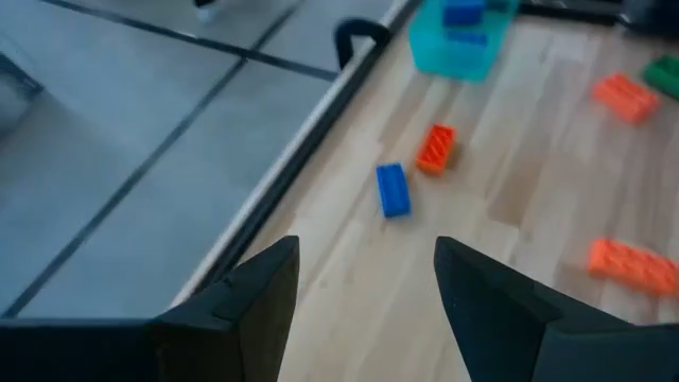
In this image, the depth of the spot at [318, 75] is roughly 1.90 m.
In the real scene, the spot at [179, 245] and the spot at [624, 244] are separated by 1.56 m, point to point.
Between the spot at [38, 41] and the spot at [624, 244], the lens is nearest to the spot at [624, 244].
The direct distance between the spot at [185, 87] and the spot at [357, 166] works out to 1.99 m.
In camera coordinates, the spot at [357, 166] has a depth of 0.45 m.
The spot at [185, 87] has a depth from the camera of 2.08 m.
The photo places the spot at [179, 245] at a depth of 1.53 m.
